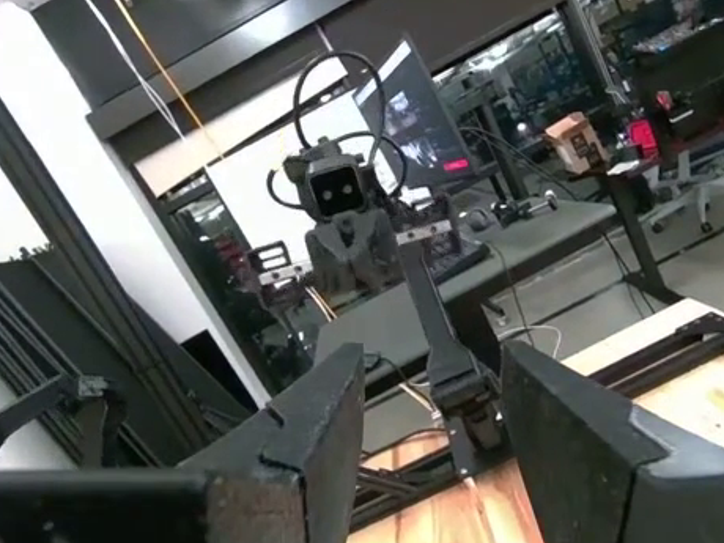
> Please tell me the depth of the point at (543,77) as seen from the camera. Measure in m.
3.35
> Ranking the point at (468,71) and the point at (542,457) by distance from the camera, which comes out farther?
point at (468,71)
> From the camera, how far is the point at (584,54), in m?
3.29
> At what distance from the camera does the point at (197,172) appear, in m?
3.55
